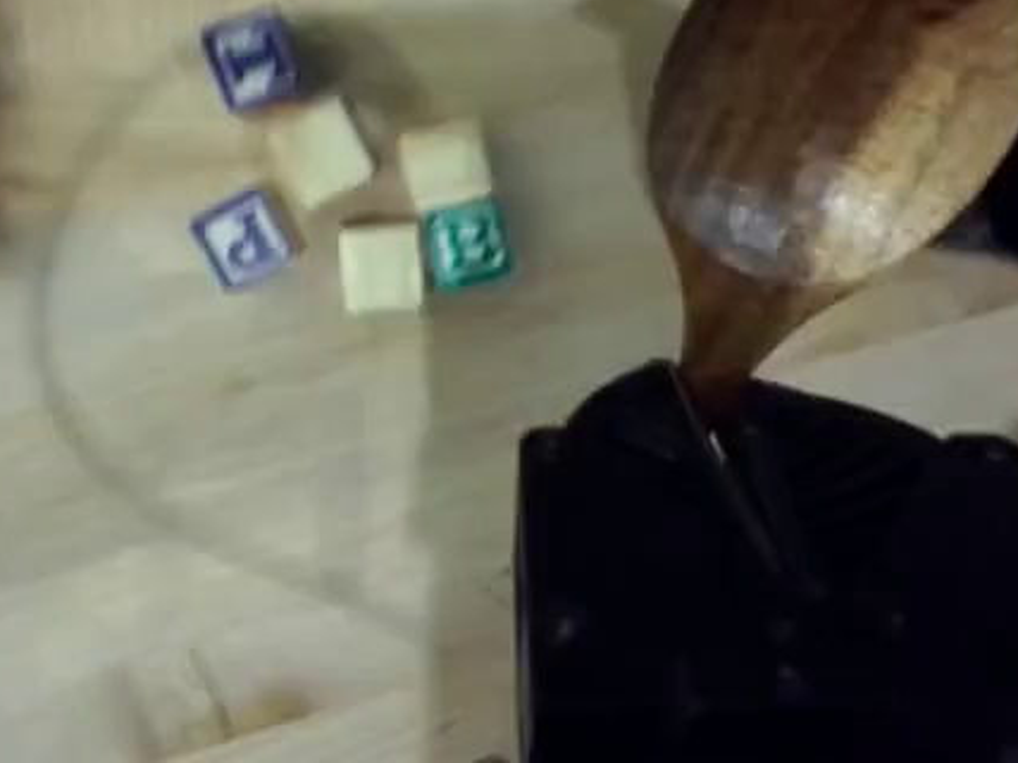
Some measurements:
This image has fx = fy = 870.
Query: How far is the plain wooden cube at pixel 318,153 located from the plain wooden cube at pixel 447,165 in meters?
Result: 0.047
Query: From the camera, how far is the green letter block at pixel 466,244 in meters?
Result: 0.329
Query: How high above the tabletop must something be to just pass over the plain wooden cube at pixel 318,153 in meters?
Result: 0.031
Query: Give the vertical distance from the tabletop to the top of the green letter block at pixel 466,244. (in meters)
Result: 0.030
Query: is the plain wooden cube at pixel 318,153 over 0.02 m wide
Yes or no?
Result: yes
